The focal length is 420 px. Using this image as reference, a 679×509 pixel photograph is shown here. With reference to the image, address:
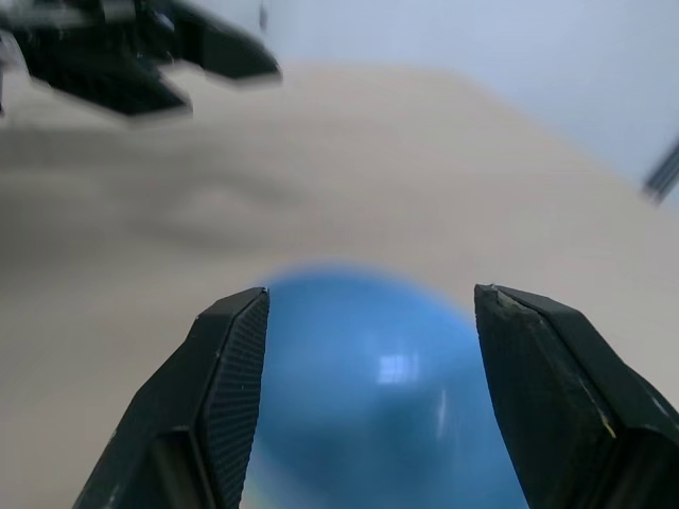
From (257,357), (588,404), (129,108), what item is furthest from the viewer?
(129,108)

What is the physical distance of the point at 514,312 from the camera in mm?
80

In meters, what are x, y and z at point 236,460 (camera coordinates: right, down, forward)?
(-0.016, 0.035, 0.070)

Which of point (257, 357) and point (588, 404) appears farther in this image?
point (257, 357)

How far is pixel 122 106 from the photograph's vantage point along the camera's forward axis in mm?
213

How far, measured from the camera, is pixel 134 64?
0.207m

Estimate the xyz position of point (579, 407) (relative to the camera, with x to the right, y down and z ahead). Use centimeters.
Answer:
(3.6, 2.2, 6.0)

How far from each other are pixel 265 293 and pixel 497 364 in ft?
0.175

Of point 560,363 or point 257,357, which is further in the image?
point 257,357

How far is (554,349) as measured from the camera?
0.220 feet

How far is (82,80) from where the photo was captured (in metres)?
0.204

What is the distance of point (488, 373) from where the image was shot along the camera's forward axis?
0.093 meters

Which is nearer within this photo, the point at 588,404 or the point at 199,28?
the point at 588,404

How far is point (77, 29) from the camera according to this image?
19.8 cm

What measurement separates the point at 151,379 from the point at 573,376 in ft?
0.215

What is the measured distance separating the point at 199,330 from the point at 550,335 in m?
0.061

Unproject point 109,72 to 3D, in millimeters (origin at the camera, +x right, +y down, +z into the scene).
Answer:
(-110, -89, 203)

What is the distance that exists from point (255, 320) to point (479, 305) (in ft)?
0.169

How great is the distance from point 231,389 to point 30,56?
0.216m

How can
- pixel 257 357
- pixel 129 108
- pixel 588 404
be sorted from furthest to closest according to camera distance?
pixel 129 108, pixel 257 357, pixel 588 404

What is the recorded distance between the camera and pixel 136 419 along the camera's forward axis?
0.198 ft

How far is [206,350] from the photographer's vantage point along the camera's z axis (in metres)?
0.069
